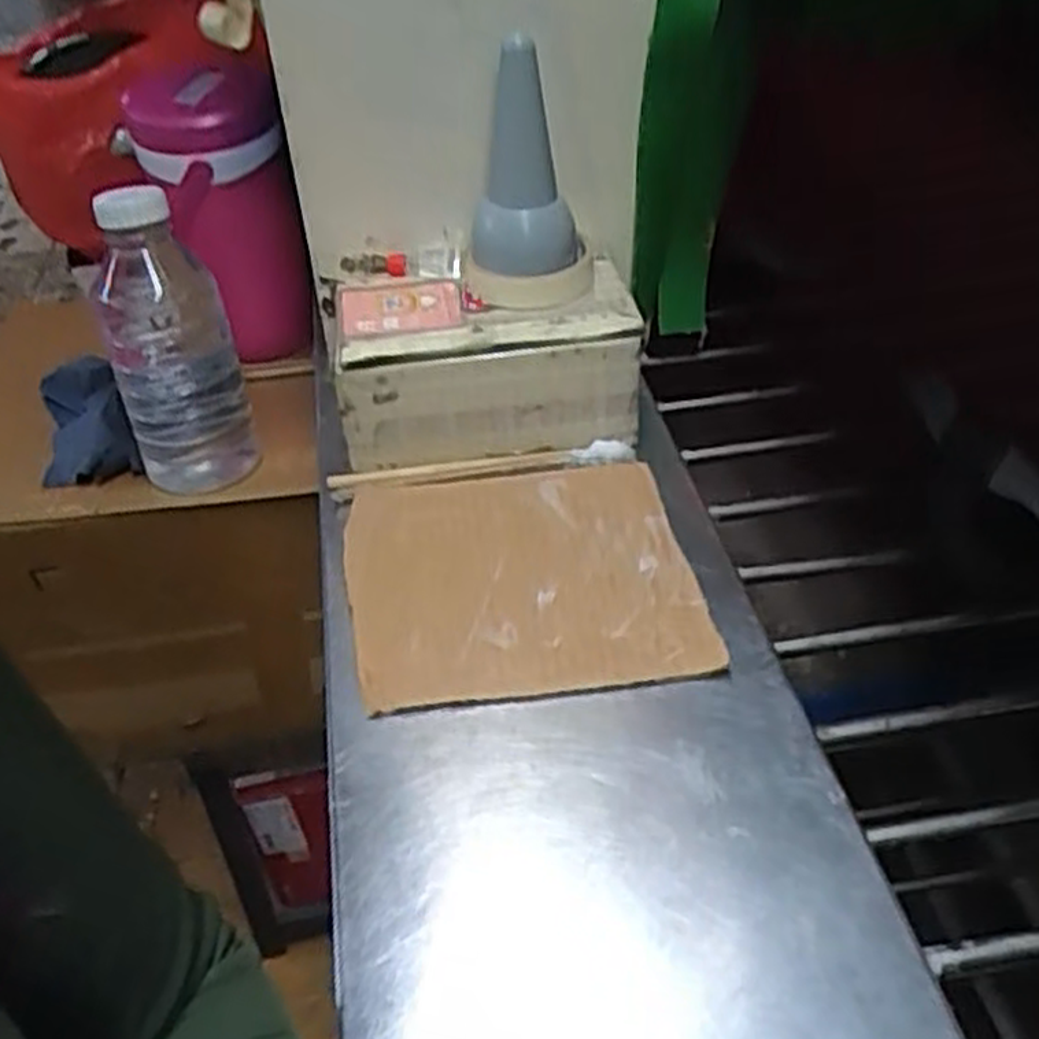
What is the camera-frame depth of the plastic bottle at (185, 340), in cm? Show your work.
Edges: (125, 186), (213, 492)
Real span across the line of sight ≈ 23.3 cm
Apparent span = √((213 - 125)² + (492 - 186)²) = 318 px
Focal length ≈ 1020 px
Distance from the camera = focal length × real span / apparent span = 1020 × 23.3 / 318 = 74.7 cm
